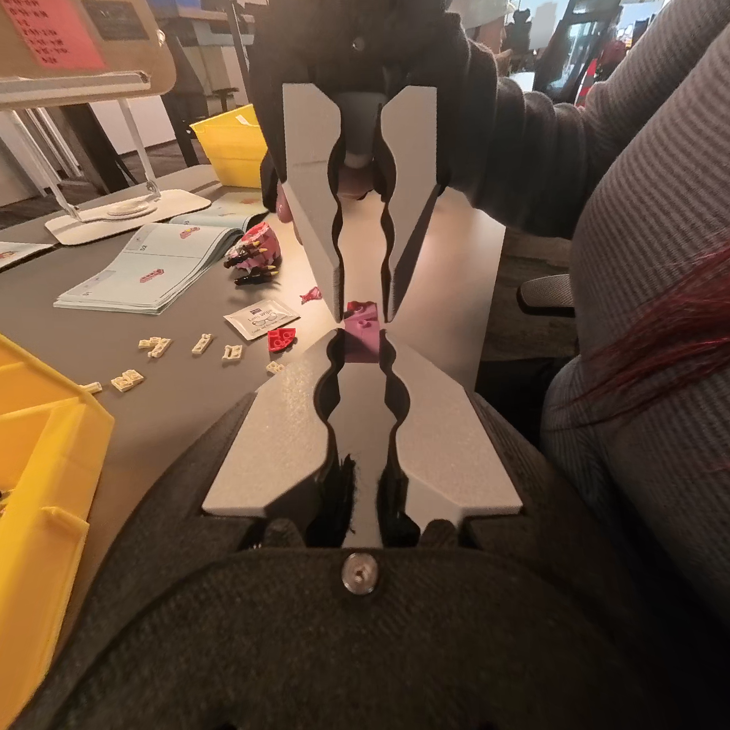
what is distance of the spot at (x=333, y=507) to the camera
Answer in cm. 16.7cm
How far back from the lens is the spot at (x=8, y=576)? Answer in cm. 10.5cm
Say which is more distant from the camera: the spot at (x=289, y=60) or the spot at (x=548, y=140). the spot at (x=548, y=140)
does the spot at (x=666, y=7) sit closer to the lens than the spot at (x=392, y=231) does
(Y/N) N
